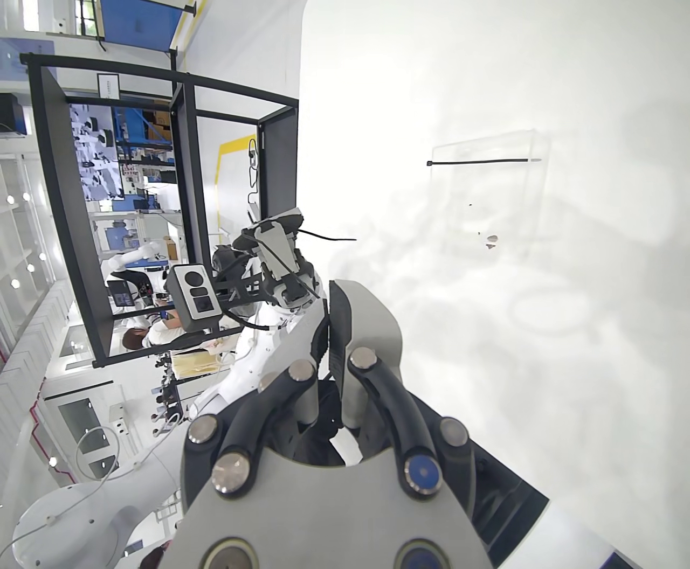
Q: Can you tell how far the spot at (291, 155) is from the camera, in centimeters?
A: Roughly 85 centimeters.
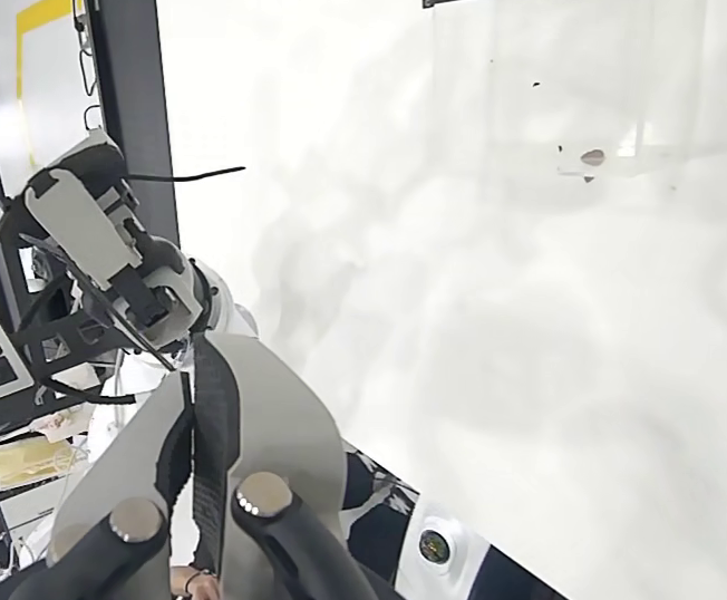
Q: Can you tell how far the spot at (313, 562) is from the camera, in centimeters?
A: Roughly 7 centimeters.
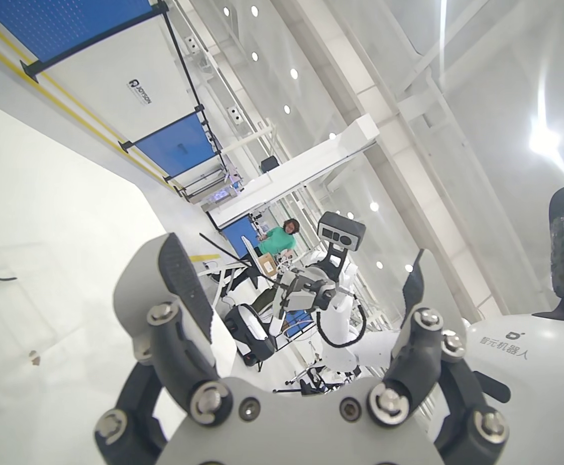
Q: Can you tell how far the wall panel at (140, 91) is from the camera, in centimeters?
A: Roughly 247 centimeters.
